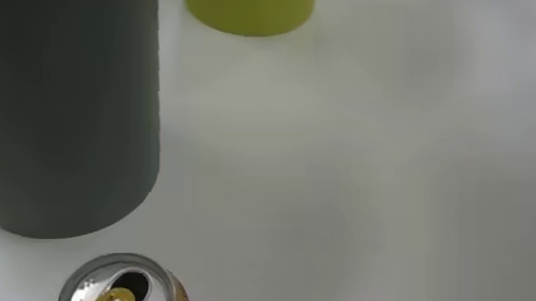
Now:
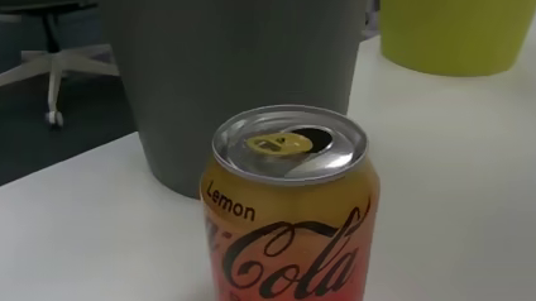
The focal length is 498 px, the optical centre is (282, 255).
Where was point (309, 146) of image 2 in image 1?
[132, 300]
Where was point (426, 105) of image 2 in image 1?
[233, 80]
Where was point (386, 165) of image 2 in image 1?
[203, 165]
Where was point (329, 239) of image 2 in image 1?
out of view
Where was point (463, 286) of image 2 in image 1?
[273, 289]
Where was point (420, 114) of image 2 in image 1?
[228, 93]
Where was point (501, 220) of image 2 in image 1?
[300, 215]
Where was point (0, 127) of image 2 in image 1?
out of view
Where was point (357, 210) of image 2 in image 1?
out of view
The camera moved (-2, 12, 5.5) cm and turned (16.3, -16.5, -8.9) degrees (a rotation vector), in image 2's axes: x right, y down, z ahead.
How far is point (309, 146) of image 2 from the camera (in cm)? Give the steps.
Same point in image 1: (132, 300)
Lens distortion: small
Without the rotation = (132, 300) rotated by (-16.3, 16.5, 8.9) degrees = (259, 432)
Shift in y = 432 − 146 = 286 px
Pixels from centre = 432 − 255 = 177 px
Depth = (focal length × move down − pixels from centre × move ahead) ÷ shift = (498 × 12 − 177 × 5.5) ÷ 286 = (5976 − 973.5) ÷ 286 = 5002.5 ÷ 286 = 17.5 cm
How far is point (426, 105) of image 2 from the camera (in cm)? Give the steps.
Same point in image 1: (233, 80)
Lens distortion: small
Without the rotation = (233, 80) rotated by (-16.3, 16.5, 8.9) degrees = (393, 233)
Shift in y = 233 − 105 = 128 px
Pixels from centre = 233 − 255 = -22 px
Depth = (focal length × move down − pixels from centre × move ahead) ÷ shift = (498 × 12 − (-22) × 5.5) ÷ 128 = (5976 − (-121)) ÷ 128 = 6097 ÷ 128 = 47.6 cm
